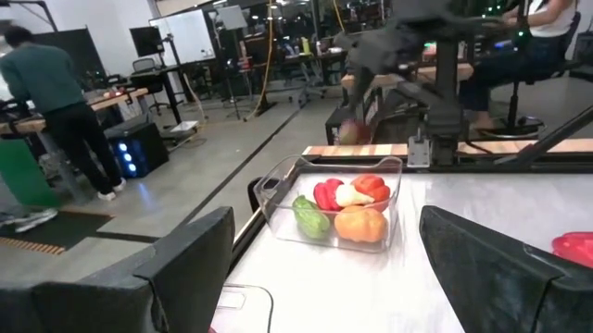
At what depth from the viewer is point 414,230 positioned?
542mm

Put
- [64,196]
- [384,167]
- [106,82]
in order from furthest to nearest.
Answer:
[106,82] > [64,196] > [384,167]

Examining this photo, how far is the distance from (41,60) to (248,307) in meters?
2.820

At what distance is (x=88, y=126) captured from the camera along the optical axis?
2598 millimetres

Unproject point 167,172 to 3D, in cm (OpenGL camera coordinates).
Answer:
(-143.1, -3.4, -323.3)

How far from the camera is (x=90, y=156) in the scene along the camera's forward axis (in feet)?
8.833

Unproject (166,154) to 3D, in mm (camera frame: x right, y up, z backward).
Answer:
(-1561, 169, -3502)

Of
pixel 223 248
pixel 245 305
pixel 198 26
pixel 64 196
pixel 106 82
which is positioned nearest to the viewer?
pixel 223 248

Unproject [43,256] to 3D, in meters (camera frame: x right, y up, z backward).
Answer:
(-1.875, -0.640, -2.167)

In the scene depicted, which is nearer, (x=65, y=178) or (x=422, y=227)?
(x=422, y=227)

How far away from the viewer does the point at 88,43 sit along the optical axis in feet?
12.782

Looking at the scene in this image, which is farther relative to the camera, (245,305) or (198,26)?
(198,26)

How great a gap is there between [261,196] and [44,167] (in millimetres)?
3372

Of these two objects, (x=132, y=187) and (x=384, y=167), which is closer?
(x=384, y=167)

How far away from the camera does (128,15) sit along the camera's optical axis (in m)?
4.616

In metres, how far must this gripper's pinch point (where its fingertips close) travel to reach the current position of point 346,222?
0.421

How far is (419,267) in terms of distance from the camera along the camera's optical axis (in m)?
0.464

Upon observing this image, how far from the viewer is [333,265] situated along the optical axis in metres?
0.500

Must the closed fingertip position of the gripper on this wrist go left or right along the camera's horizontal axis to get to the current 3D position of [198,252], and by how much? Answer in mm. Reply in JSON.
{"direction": "left", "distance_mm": 36}

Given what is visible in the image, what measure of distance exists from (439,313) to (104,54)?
208.60 inches

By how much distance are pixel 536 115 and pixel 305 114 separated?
266.4 centimetres

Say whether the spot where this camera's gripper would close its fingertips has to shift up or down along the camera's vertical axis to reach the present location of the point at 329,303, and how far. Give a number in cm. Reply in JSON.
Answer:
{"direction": "down", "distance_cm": 17.6}

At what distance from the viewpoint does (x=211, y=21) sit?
14.126ft

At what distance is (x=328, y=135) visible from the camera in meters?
2.429

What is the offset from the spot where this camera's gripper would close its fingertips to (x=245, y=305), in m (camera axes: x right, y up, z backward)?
(-0.093, -0.189, -0.345)

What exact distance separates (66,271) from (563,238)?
2.529m

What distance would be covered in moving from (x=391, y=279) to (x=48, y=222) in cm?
323.2
